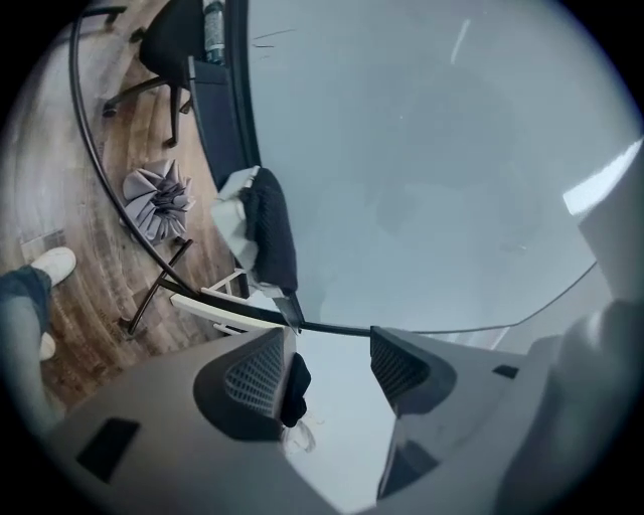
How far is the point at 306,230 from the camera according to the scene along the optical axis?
0.551 feet

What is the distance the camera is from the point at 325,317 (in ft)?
1.183

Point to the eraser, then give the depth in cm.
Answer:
(296, 386), 57.1 cm

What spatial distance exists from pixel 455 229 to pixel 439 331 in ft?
1.346

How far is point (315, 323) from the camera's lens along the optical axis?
0.407 meters

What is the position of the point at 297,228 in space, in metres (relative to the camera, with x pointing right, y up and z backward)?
(-0.030, 0.031, -0.168)

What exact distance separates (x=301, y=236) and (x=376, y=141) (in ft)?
0.403

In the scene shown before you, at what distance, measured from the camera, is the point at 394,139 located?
0.089 meters

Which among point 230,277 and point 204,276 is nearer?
point 204,276

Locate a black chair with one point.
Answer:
(166, 50)

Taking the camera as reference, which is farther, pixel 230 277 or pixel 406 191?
pixel 230 277

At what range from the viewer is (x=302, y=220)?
6.26 inches

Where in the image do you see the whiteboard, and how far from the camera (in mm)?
(423, 182), 108 mm

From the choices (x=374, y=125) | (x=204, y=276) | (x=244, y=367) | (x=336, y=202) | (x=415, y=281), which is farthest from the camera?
(x=204, y=276)

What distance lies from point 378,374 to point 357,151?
15.2 cm

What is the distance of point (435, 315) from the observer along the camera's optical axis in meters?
0.290

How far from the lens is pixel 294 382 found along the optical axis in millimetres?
569

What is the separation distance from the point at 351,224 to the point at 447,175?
0.100 meters

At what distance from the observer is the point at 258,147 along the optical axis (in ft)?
0.345

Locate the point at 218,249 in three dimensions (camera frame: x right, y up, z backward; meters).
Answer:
(-0.827, 0.050, -1.055)
